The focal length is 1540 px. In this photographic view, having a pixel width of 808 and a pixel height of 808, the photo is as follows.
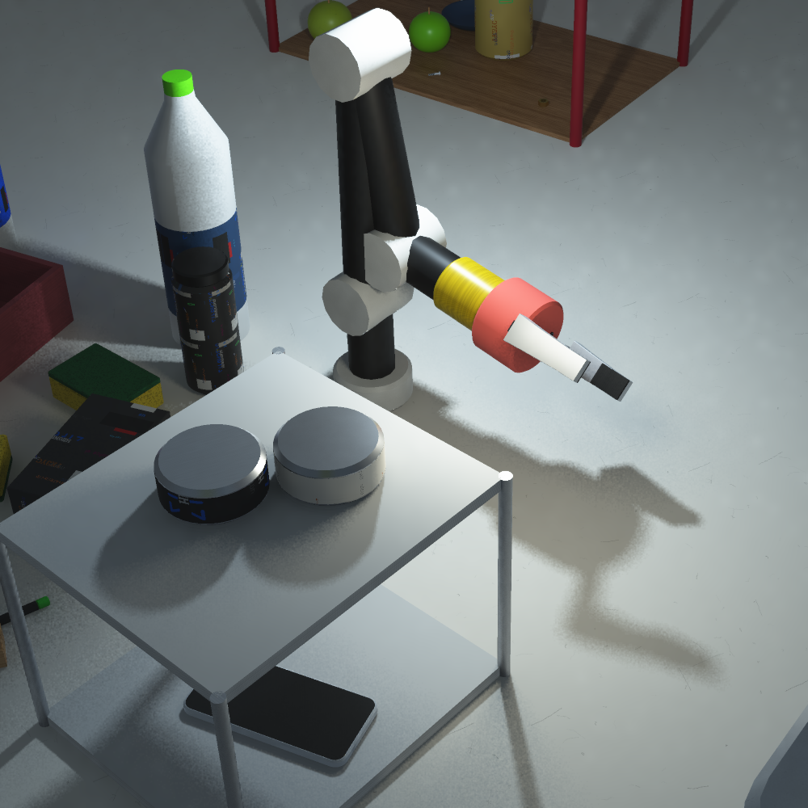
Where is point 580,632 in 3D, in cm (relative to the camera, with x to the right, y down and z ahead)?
(15.5, 20.1, 134.9)

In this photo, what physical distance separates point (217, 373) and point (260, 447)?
465 mm

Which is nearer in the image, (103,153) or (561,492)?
(561,492)

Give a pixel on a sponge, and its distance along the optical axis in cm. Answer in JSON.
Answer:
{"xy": [103, 379], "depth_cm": 160.9}

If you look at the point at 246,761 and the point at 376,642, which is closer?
the point at 246,761

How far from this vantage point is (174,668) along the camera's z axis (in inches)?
40.94

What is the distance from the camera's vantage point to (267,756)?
123.7 cm

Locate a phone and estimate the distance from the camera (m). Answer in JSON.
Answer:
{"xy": [296, 715], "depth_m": 1.260}

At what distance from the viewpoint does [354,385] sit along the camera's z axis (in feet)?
5.201

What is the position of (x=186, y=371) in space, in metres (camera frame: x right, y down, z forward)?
(-0.231, -0.035, 1.631)

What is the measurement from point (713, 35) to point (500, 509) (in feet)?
4.351

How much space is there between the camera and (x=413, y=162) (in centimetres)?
202.1

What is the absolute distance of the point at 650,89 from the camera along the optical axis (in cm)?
216.5

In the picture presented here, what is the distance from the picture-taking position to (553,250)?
6.042 ft

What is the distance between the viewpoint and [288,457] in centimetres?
115.0

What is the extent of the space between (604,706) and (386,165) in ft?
1.742

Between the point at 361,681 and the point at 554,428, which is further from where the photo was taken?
the point at 554,428

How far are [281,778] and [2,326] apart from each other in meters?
0.662

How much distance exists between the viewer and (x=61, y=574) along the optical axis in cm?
110.9
